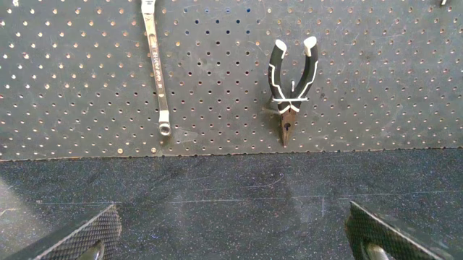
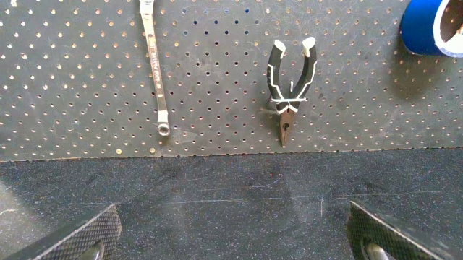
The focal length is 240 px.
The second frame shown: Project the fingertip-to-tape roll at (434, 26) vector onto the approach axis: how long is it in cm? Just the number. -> 22.9
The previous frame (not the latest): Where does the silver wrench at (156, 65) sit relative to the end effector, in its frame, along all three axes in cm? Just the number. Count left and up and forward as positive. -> 10.3, 1.6, 22.6
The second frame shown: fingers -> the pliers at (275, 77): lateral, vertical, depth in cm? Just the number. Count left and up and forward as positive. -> -4.5, 0.5, 21.7
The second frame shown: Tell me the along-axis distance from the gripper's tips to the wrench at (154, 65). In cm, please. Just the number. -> 22.6
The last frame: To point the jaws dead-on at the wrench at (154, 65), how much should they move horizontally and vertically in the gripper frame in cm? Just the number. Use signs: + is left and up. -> 10.6, 1.6
